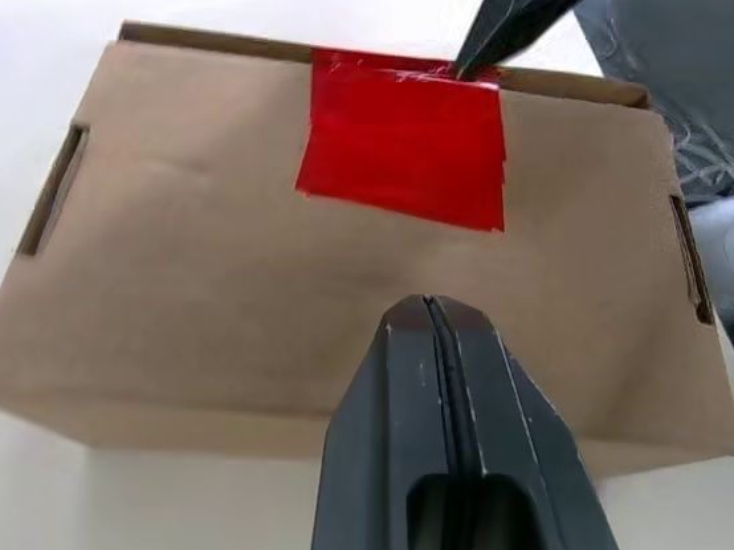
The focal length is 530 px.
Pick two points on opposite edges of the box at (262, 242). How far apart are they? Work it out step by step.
Real span ≈ 14.3 cm
Opposite edges: (26, 229), (698, 268)
Span in pixels = √((698 - 26)² + (268 - 229)²) = 673 px
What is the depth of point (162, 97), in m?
0.122
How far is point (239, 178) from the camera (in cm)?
11.4
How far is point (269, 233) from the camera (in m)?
0.109
